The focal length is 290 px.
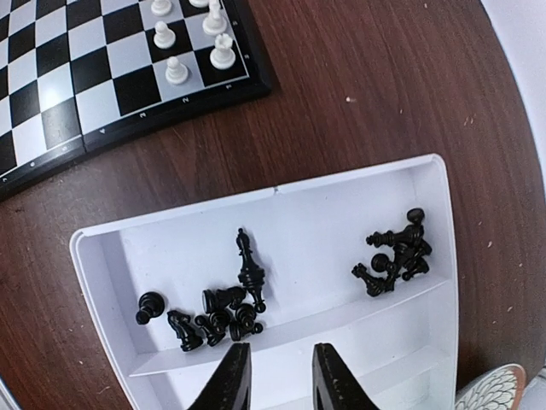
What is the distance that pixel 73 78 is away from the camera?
16.6 cm

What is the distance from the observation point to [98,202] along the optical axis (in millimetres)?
187

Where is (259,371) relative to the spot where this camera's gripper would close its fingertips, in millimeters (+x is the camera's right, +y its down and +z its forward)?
(-16, 81, 115)

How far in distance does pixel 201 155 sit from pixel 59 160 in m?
0.109

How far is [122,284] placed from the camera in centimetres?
18.7

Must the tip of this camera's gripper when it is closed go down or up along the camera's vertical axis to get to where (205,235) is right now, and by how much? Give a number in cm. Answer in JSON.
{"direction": "up", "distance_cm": 3.2}

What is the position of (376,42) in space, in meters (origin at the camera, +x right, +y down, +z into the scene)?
(0.093, -0.151, 0.232)

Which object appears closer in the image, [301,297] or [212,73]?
[212,73]

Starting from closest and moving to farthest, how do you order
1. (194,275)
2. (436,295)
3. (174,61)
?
(174,61) → (194,275) → (436,295)

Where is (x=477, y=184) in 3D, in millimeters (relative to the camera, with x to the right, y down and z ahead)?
(212, -19, 256)

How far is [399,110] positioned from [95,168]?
257 mm

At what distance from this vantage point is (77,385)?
178 millimetres

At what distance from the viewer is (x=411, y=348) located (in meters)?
0.236

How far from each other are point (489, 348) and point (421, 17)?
0.406 metres

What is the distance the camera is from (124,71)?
17.4 centimetres

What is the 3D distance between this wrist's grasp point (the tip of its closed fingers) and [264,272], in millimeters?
109

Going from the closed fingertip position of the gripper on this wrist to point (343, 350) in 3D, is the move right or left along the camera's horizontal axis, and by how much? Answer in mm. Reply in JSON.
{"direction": "right", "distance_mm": 55}

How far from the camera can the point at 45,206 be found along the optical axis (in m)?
0.177

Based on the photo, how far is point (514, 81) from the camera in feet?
0.914

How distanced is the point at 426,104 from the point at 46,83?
13.05 inches

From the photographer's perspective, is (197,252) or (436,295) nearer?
(197,252)

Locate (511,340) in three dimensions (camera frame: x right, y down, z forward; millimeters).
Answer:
(327, 191, 280)

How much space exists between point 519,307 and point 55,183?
539 mm

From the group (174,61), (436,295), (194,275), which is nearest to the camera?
(174,61)

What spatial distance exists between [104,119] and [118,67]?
40mm

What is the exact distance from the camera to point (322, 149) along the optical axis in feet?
0.724

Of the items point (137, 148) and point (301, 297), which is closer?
point (137, 148)
